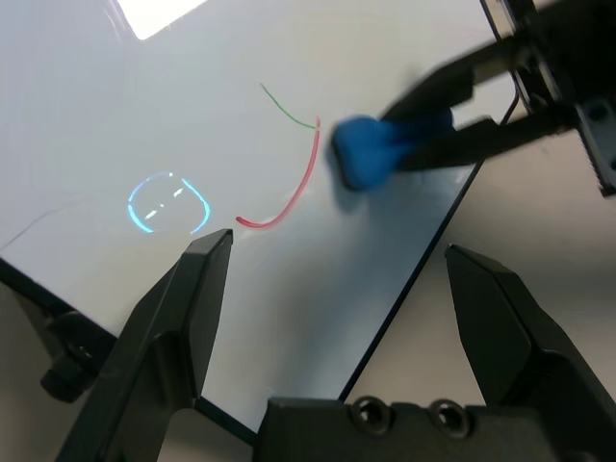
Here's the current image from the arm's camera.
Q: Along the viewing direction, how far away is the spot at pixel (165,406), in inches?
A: Measured from the camera, the spot at pixel (165,406) is 3 in away.
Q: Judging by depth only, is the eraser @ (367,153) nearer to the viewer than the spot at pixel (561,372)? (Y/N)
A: N
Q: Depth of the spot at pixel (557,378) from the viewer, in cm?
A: The camera sees the spot at pixel (557,378) at a depth of 8 cm.
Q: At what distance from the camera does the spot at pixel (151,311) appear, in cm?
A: Relative to the camera, the spot at pixel (151,311) sits at a depth of 8 cm.
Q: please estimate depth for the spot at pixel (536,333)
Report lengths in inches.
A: In camera coordinates, the spot at pixel (536,333) has a depth of 3 in.
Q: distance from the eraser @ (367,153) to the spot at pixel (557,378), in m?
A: The straight-line distance between the eraser @ (367,153) and the spot at pixel (557,378) is 0.14 m.
